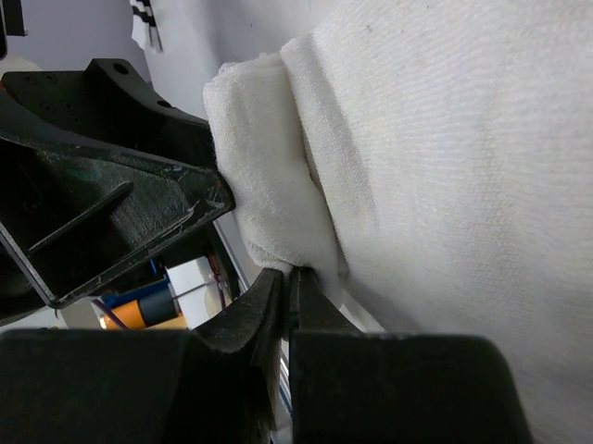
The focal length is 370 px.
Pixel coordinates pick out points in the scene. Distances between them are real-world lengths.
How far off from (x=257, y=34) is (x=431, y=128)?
3.78 inches

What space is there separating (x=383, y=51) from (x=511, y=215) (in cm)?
4.5

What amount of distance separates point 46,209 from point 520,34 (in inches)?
6.34

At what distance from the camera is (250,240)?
12.6 centimetres

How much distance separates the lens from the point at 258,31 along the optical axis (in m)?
0.14

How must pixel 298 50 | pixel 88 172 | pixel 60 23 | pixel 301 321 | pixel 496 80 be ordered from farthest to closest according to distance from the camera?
1. pixel 60 23
2. pixel 88 172
3. pixel 298 50
4. pixel 301 321
5. pixel 496 80

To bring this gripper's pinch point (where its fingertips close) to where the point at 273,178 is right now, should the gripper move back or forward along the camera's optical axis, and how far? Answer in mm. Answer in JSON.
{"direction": "back", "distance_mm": 31}

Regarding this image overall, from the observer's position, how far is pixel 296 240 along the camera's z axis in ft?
0.41

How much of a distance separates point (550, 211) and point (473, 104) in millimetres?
23

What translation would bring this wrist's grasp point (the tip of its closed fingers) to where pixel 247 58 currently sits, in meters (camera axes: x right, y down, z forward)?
(-0.020, -0.090, 0.011)

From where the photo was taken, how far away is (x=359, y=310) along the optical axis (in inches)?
5.71

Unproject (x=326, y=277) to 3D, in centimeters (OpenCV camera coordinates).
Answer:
(0.8, 2.1, 13.3)

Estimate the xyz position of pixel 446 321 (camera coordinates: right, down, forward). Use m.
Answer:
(0.038, 0.027, 0.097)

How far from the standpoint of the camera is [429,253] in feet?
0.31

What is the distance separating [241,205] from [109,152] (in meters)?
0.05

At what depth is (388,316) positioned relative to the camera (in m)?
0.12

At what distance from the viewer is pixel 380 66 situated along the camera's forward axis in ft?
0.28

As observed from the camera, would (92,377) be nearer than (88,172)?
Yes

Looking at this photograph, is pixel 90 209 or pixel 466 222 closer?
pixel 466 222

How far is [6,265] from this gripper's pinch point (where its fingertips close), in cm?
15.7

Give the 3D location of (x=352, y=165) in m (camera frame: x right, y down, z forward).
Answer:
(0.015, -0.017, 0.109)

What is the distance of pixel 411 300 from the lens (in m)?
0.11

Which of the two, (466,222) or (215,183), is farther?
(215,183)

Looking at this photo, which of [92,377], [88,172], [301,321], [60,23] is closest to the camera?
[92,377]

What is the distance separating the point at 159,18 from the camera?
1.027 feet

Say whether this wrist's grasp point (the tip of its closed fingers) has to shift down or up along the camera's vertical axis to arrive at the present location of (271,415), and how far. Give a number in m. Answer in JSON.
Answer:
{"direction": "down", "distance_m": 0.022}
